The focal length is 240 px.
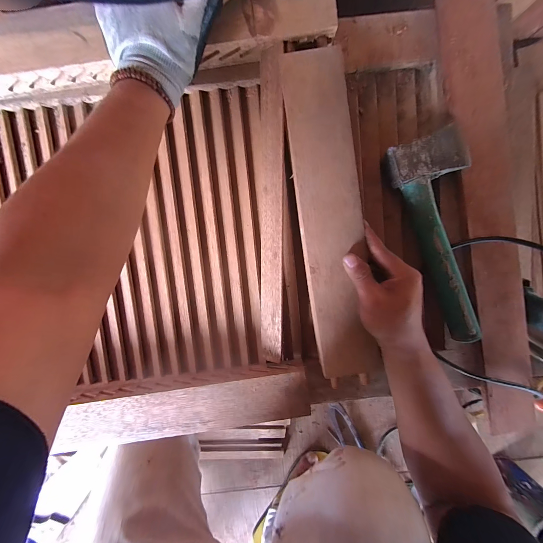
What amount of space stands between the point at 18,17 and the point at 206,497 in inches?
33.35

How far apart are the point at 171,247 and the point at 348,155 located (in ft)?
0.841

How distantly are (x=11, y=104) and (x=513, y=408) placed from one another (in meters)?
0.783

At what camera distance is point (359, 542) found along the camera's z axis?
218 millimetres

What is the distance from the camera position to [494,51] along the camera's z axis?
0.290 meters

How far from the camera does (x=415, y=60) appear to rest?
0.306 meters

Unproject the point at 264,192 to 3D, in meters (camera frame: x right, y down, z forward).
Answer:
(-0.009, -0.100, 0.306)

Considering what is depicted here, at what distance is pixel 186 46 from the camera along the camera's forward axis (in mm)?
232

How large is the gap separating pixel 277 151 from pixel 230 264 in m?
0.157

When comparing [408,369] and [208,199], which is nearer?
[408,369]

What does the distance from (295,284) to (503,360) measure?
0.302 metres

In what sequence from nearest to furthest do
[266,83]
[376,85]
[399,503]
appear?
1. [399,503]
2. [266,83]
3. [376,85]

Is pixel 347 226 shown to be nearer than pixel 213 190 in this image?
Yes

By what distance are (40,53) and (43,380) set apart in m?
0.353

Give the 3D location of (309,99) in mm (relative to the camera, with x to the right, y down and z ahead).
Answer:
(42, -195, 273)

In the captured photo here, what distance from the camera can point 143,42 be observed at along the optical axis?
22.4 cm

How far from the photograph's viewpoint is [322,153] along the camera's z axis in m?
0.278

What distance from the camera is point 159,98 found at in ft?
0.774

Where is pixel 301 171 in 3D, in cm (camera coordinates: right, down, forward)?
(3.5, -11.7, 28.0)

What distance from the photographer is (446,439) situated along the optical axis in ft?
0.869

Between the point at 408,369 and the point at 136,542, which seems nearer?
the point at 408,369

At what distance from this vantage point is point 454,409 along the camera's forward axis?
0.892 feet

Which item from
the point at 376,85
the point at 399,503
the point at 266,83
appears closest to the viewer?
the point at 399,503
